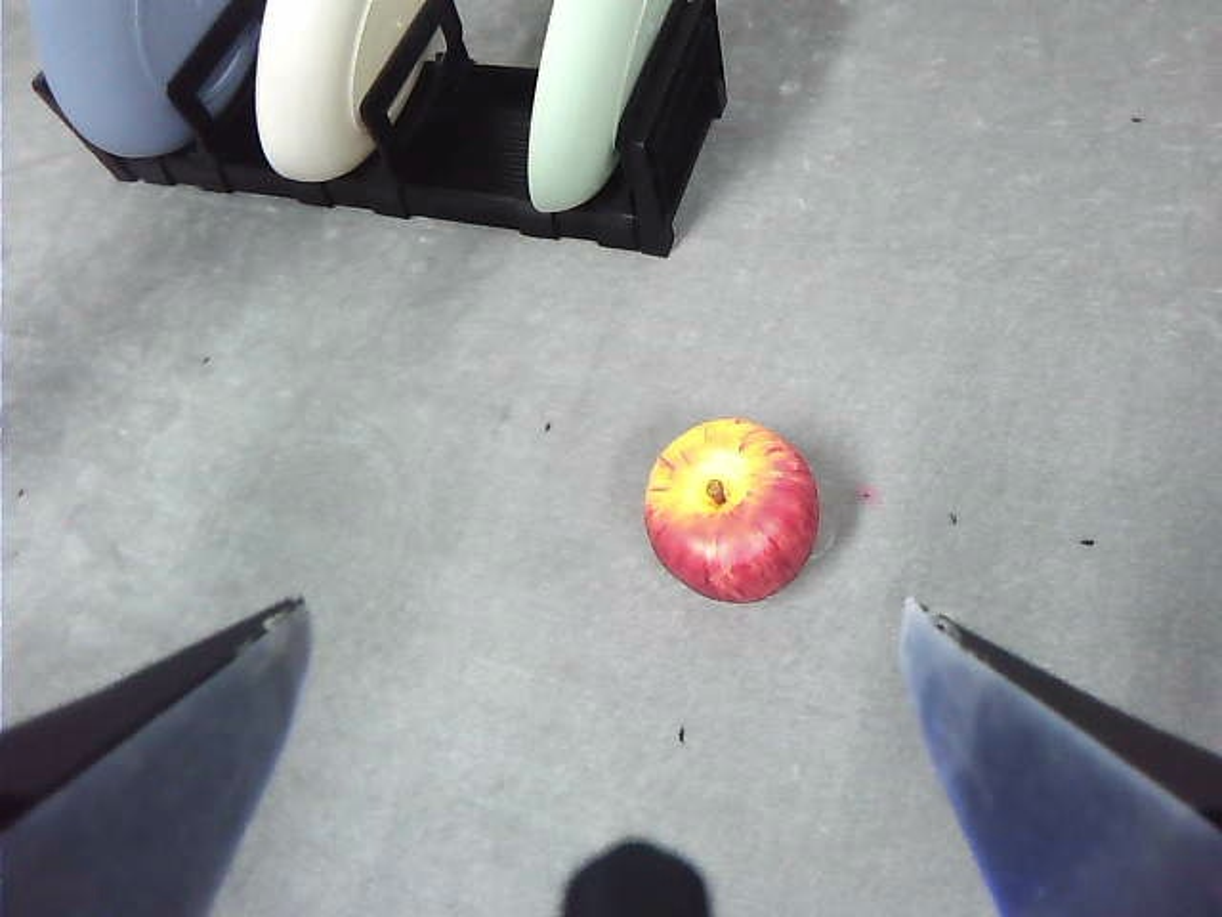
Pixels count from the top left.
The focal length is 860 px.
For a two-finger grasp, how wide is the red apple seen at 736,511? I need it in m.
About 0.069m
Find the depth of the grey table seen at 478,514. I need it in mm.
About 419mm
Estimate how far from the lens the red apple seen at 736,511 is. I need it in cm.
About 33.0cm
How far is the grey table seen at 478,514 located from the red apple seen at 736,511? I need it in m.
About 0.145m
